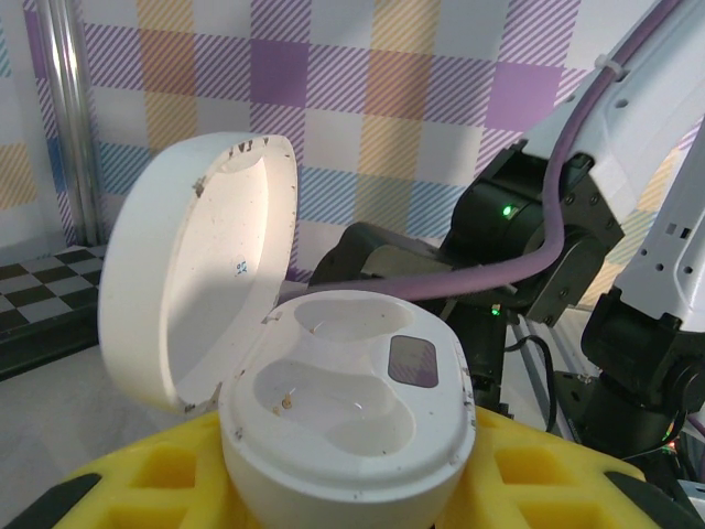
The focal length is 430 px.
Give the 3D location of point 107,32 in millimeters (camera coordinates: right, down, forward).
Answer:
(-365, -356, 653)

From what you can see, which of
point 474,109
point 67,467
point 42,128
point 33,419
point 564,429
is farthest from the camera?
point 42,128

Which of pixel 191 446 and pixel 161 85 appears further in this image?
pixel 161 85

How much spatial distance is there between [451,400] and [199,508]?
4.2 centimetres

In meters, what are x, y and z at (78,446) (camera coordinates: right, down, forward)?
(-0.219, 0.148, 0.351)

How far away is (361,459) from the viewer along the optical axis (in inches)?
2.42

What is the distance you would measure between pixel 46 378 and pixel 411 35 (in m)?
0.602

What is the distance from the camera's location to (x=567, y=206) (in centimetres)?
21.5

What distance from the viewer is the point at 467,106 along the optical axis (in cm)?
61.6

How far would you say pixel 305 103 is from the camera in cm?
64.9

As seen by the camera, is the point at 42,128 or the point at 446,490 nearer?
the point at 446,490

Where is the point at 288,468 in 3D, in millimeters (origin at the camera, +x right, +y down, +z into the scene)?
(-8, 28, 60)

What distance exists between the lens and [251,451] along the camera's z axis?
0.207 feet

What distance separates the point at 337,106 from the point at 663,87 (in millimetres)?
480

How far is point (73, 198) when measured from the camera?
2.409 ft

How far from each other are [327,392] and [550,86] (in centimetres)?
64.8

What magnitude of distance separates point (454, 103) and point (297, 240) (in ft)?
1.069

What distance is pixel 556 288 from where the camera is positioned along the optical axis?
22.0cm

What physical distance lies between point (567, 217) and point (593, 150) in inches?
1.49

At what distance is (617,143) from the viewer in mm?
219

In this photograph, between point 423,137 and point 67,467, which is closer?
point 67,467

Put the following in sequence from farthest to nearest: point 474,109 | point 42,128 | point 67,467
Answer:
point 42,128, point 474,109, point 67,467

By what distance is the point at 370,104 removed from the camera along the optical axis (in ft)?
2.083
